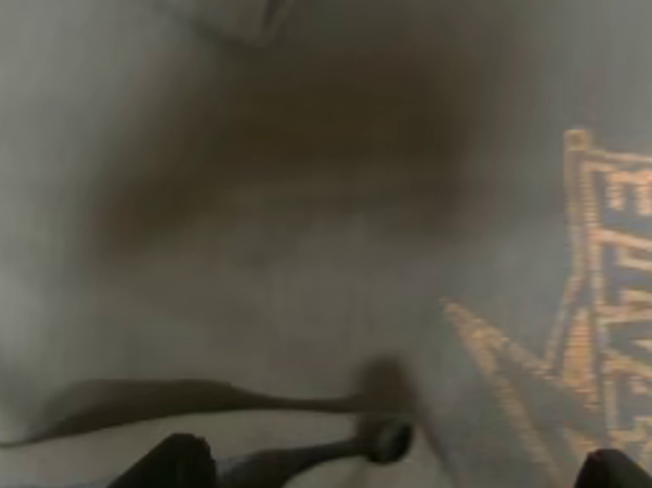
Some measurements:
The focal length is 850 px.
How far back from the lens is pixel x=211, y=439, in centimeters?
14.5 centimeters
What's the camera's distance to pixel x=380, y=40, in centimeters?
12.3 centimeters
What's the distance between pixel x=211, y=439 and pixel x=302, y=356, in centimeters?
2.2 centimeters
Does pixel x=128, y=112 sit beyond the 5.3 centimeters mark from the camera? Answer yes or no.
yes
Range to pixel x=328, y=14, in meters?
0.123 meters
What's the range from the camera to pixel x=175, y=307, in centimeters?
14.0 centimeters
